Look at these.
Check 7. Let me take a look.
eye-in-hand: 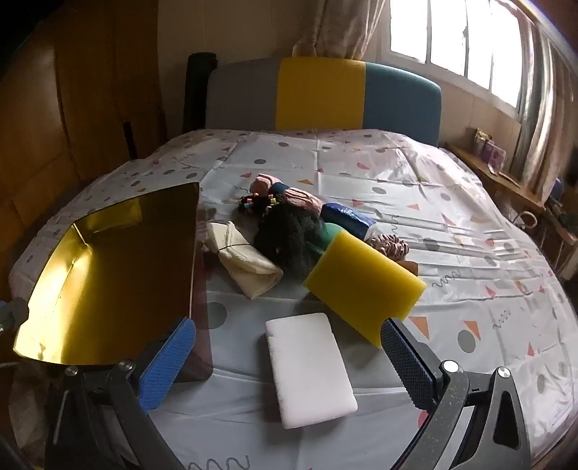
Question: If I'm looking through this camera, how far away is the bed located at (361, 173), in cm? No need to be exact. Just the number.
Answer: 48

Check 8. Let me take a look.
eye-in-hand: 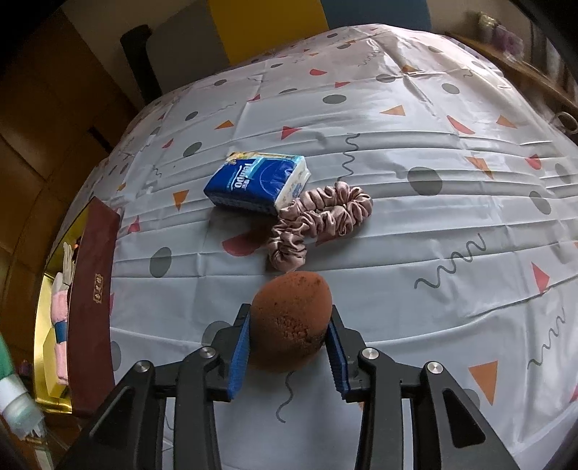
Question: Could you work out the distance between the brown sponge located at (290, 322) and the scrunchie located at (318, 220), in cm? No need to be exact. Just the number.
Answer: 7

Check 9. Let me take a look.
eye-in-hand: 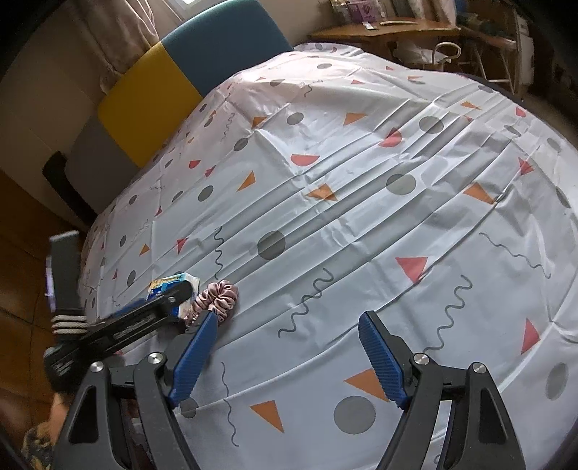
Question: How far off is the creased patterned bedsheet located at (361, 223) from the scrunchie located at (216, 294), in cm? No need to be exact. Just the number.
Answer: 15

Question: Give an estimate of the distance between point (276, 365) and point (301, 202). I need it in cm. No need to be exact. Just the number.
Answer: 16

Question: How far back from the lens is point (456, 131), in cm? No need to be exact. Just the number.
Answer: 17

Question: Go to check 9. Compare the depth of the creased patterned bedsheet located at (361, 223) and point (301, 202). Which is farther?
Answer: point (301, 202)

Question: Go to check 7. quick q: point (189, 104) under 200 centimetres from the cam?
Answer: Yep.

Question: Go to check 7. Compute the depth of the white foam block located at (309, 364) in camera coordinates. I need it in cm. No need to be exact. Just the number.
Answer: 16

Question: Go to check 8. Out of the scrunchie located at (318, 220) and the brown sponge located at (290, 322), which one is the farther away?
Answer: scrunchie

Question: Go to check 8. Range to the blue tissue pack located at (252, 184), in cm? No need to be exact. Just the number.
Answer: 16

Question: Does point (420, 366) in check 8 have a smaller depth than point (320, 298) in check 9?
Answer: Yep.

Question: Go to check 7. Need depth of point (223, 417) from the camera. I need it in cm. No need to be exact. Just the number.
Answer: 14

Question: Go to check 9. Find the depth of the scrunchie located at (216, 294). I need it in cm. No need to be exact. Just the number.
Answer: 21

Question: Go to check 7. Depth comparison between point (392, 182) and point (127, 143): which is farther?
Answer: point (127, 143)

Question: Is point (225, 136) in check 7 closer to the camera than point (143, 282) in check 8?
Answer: Nope.

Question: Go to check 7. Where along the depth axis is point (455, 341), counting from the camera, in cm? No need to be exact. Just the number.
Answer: 18

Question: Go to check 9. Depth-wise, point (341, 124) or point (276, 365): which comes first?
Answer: point (276, 365)

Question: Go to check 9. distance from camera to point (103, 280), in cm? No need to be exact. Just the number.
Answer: 38

